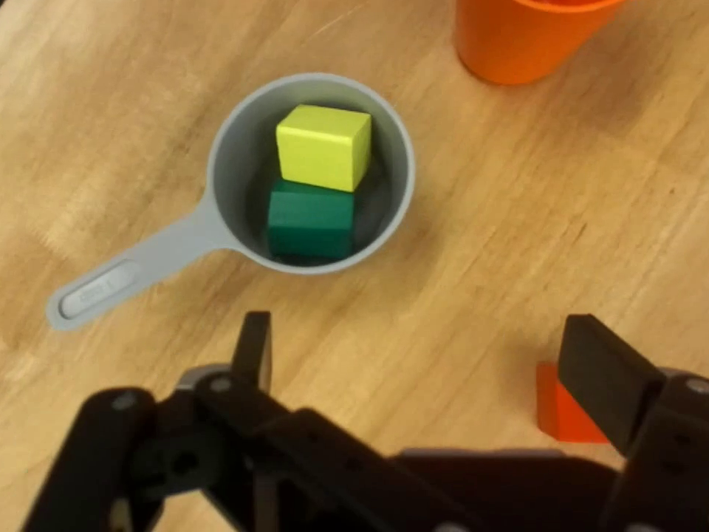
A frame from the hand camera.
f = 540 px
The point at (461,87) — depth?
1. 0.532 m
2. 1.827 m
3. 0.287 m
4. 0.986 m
3

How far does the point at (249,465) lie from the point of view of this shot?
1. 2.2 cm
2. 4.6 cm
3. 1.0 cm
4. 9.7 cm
4

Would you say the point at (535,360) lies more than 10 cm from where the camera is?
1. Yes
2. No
1

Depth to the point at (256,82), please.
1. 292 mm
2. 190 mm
1

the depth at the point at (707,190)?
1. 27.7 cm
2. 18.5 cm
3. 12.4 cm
1

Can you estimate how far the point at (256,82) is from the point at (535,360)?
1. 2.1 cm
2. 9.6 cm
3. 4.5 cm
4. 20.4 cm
4

